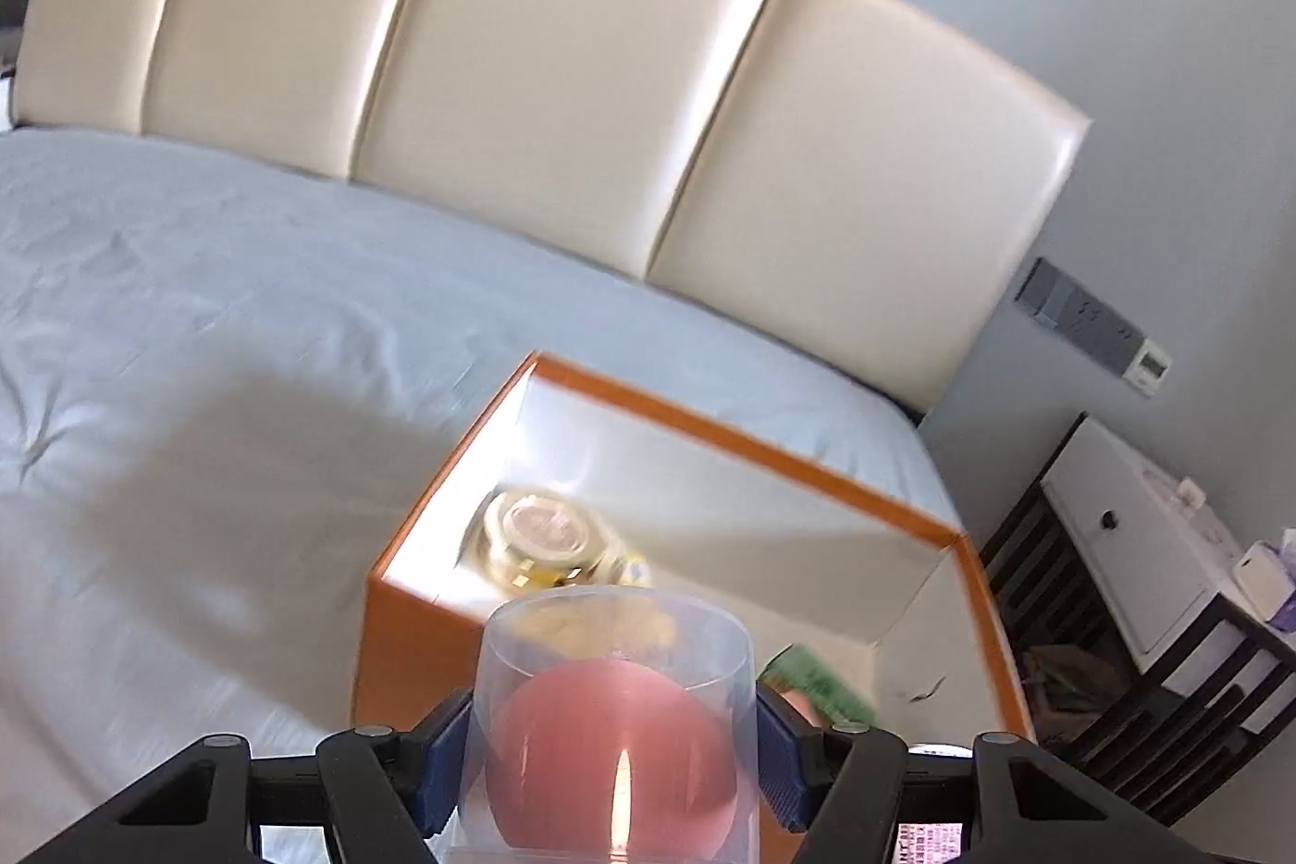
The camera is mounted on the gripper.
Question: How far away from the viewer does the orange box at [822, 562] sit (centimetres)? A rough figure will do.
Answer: 44 centimetres

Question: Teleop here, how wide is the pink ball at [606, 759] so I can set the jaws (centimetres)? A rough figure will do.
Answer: 4 centimetres

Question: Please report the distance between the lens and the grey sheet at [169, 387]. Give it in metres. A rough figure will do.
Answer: 0.43 metres

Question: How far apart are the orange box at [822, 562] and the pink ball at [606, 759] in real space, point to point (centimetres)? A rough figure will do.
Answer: 35 centimetres

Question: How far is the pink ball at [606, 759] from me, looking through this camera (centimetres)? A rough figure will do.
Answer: 11 centimetres

